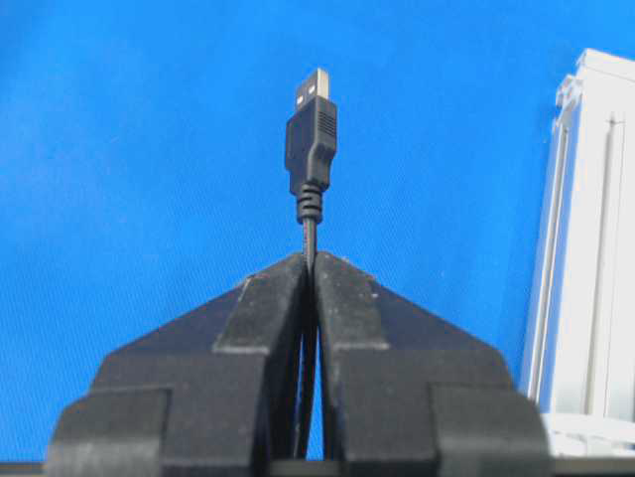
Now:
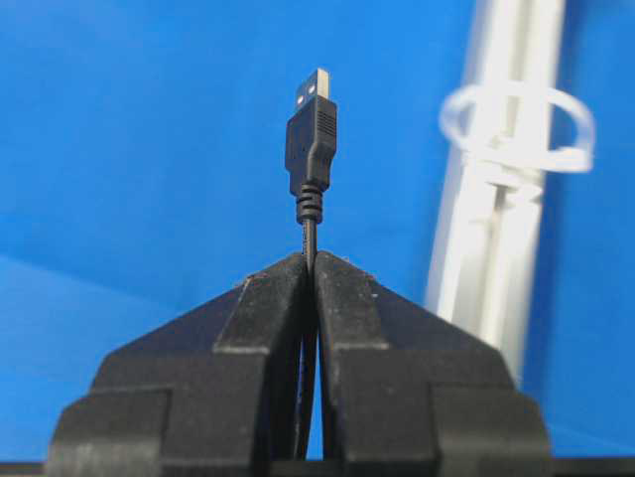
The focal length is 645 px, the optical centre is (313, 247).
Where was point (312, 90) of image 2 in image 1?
moved
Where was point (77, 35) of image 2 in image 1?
[95, 237]
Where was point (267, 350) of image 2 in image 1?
on the gripper
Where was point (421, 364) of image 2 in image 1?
on the gripper
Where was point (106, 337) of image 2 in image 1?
out of view
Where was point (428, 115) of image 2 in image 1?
hidden
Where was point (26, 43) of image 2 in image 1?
[35, 246]
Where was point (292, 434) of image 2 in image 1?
on the gripper
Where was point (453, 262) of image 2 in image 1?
out of view
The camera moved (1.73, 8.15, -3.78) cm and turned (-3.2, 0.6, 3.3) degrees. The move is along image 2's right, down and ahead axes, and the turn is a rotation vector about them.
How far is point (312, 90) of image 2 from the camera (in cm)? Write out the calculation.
Same point in image 1: it moved, so can't triangulate
Depth ~ 15.4 cm
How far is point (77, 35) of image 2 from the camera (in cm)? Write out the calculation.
Same point in image 1: (95, 237)
Lens distortion: small
With the camera's turn undone = (95, 237) rotated by (3.2, -0.6, -3.3) degrees = (86, 214)
Parallax in y = 214 - 35 = 179 px
Pixels from centre = 214 - 247 = -33 px
Depth = (focal length * move down - pixels from centre * move ahead) / parallax = (645 * 8.15 - (-33) * (-3.78)) / 179 = (5256.75 - 124.74) / 179 = 5132.01 / 179 = 28.7 cm
